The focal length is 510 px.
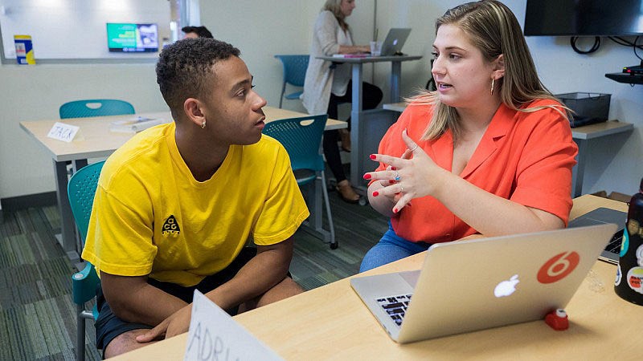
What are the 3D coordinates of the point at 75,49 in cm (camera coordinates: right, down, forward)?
(-191, -102, 394)

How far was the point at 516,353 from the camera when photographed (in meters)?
0.76

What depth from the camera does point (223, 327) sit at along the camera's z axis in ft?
1.90

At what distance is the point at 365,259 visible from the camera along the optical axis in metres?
1.43

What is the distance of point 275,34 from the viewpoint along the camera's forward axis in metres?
4.75

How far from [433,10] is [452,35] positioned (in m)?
3.12

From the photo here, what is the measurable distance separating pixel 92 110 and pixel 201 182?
2.43m

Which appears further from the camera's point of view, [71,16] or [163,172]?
[71,16]

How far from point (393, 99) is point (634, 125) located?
1.82m

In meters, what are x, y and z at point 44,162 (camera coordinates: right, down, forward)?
(-2.11, -0.14, 3.85)

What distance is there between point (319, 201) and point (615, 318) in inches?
94.4

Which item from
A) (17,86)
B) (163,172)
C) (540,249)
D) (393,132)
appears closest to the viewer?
(540,249)

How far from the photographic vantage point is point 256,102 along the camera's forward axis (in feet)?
4.05

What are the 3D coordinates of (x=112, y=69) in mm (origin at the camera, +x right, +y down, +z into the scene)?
(-1666, -889, 4035)

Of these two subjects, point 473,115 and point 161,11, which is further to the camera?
point 161,11

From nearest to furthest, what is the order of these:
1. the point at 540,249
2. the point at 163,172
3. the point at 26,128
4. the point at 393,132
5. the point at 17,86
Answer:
the point at 540,249, the point at 163,172, the point at 393,132, the point at 26,128, the point at 17,86

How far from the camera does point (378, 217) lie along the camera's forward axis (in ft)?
11.7

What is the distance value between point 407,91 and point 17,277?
132 inches

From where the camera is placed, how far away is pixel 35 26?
3.75 meters

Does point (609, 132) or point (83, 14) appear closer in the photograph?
point (609, 132)

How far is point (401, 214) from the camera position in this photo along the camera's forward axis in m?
1.39

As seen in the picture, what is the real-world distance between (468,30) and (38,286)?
2.41m

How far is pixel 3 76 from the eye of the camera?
3.61 metres
